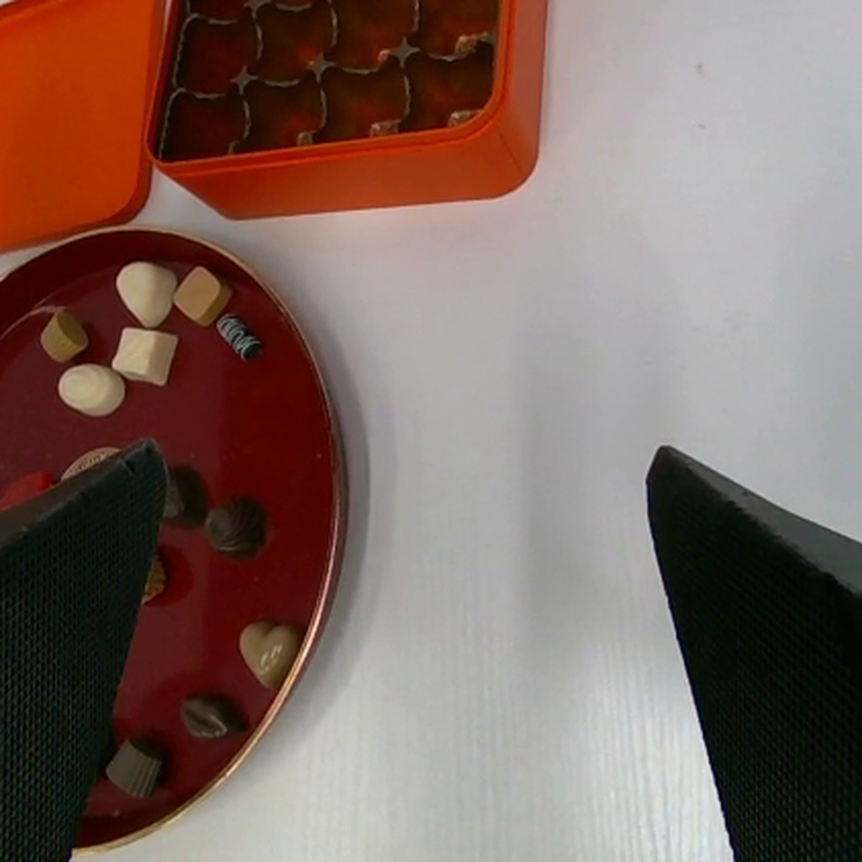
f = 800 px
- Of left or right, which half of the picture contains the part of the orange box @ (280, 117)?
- Left.
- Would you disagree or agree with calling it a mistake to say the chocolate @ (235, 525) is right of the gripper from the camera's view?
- Agree.
